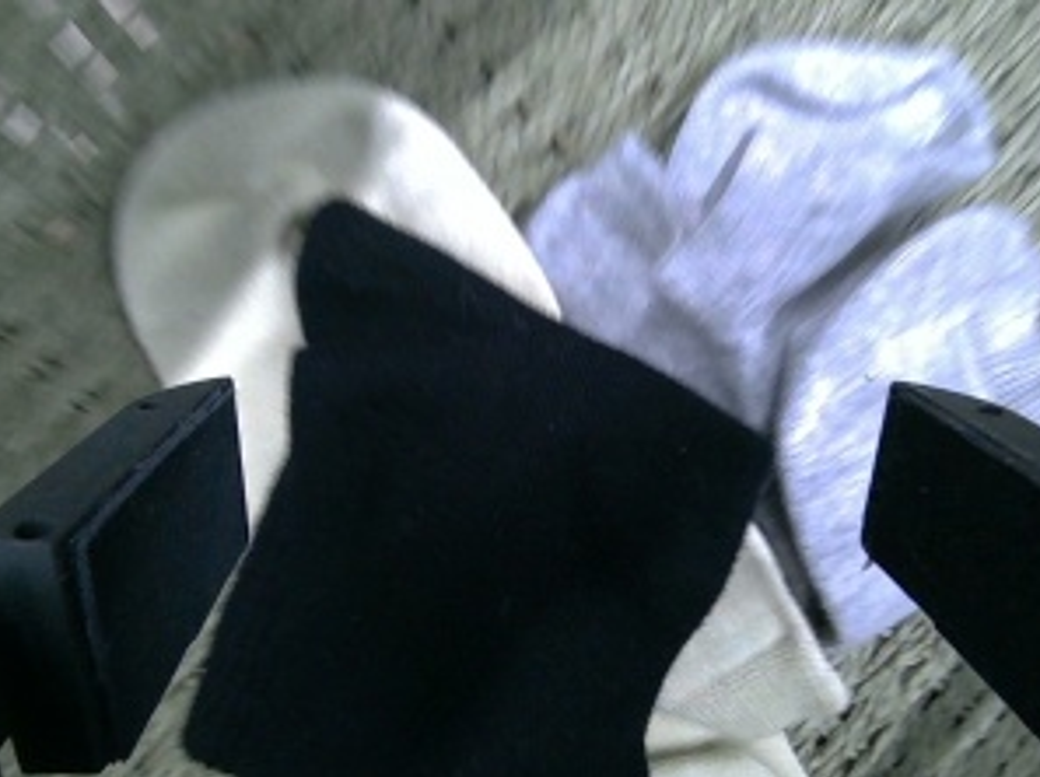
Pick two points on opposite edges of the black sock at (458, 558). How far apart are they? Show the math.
Actual size ≈ 8.2 cm
Endpoints: (266, 512), (701, 617)
Size in pixels = √((701 − 266)² + (617 − 512)²) = 447 px
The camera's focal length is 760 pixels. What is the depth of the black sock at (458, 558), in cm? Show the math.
Depth = focal length × actual size / size in pixels = 760 × 8.2 / 447 = 13.9 cm
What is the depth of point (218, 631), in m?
0.145
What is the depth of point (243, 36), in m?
0.147
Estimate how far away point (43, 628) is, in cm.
6.5
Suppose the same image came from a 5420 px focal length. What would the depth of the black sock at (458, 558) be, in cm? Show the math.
Depth = focal length × actual size / size in pixels = 5420 × 8.2 / 447 = 99.4 cm
